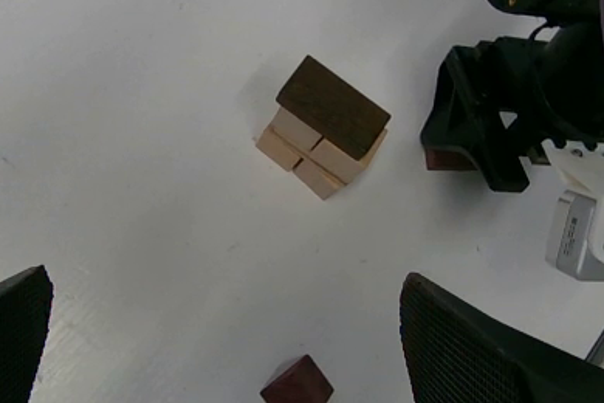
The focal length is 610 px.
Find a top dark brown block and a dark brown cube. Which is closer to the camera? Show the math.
Top dark brown block: pixel (315, 95), depth: about 34.2 cm
Dark brown cube: pixel (298, 394), depth: about 37.8 cm
Depths: 34.2 < 37.8
Closer: top dark brown block
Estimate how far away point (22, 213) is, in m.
0.382
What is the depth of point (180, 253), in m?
0.395
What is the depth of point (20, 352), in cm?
13.2
